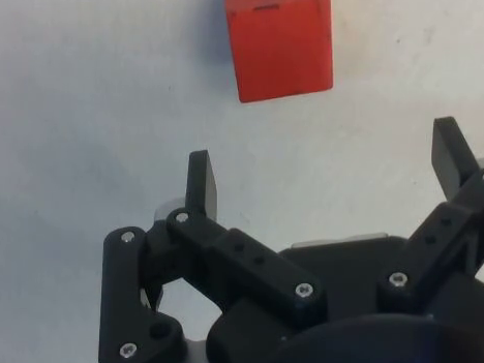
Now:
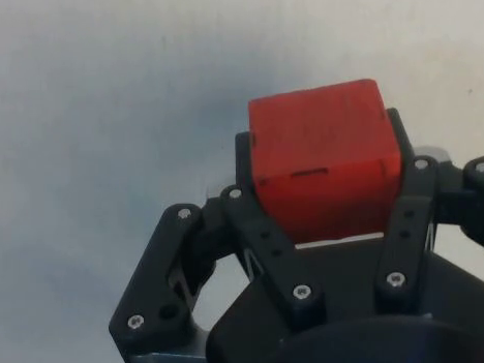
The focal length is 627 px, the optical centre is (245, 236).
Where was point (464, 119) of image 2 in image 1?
[394, 70]
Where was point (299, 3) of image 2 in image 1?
out of view
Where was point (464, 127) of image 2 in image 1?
[394, 78]
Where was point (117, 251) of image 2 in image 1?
[64, 198]
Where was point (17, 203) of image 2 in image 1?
out of view
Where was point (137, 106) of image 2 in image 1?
[83, 46]
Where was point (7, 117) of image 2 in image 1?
out of view
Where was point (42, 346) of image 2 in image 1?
out of view
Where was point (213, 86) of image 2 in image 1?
[158, 28]
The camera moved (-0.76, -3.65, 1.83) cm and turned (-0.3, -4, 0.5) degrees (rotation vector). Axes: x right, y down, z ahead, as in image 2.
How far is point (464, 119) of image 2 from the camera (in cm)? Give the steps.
Match in image 1: (394, 70)
Lens distortion: small
With the camera's turn undone = (394, 70) rotated by (0.3, 4, -0.5) degrees = (440, 62)
Disparity in y = 62 - 119 = -57 px
Pixels from centre = 62 - 236 = -174 px
Depth = (focal length * move down - pixels from centre * move ahead) / disparity = (627 * (-3.65) - (-174) * 1.83) / (-57) = (-2288.55 - (-318.42)) / (-57) = -1970.13 / (-57) = 34.6 cm
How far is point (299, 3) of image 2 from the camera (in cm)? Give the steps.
Match in image 1: out of view, so can't triangulate
Depth by eye: about 30.3 cm
